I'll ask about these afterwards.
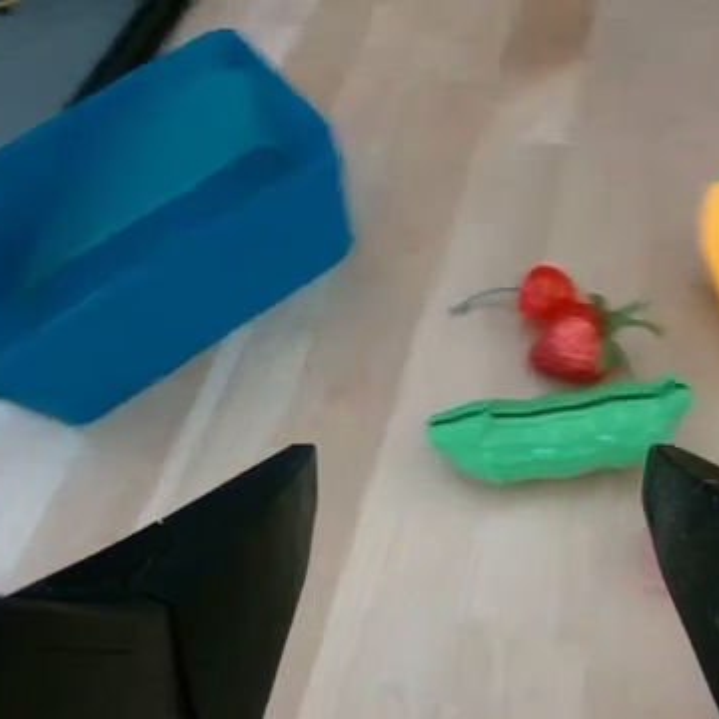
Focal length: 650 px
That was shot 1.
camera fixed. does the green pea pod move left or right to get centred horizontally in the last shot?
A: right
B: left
B
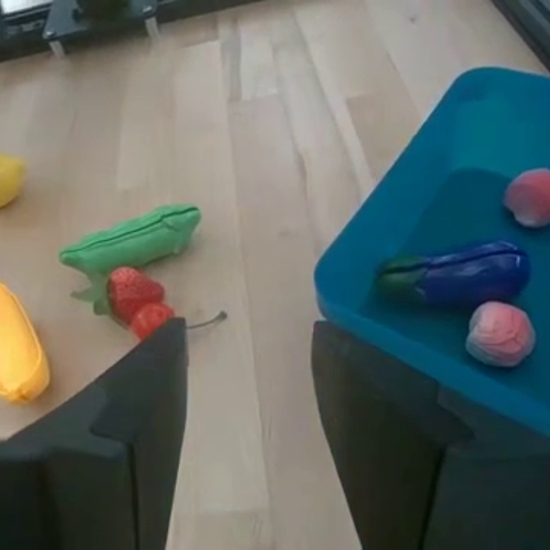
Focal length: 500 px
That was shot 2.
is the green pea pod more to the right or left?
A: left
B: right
A
